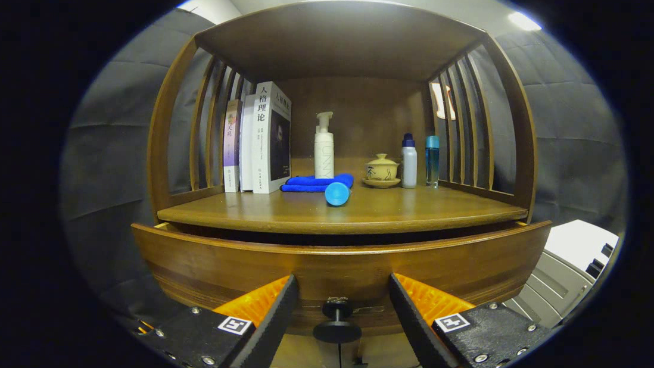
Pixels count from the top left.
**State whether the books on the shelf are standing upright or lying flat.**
Standing upright

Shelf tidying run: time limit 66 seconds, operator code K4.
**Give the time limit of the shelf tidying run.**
66 seconds

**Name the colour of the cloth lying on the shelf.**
Blue

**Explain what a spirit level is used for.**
A spirit level is used to check whether a surface is perfectly horizontal or vertical.

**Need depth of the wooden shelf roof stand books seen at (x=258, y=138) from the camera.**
About 35.6cm.

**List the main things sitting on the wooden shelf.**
Books, pump bottle, blue cloth, light blue cylinder, lidded teacup, two other bottles

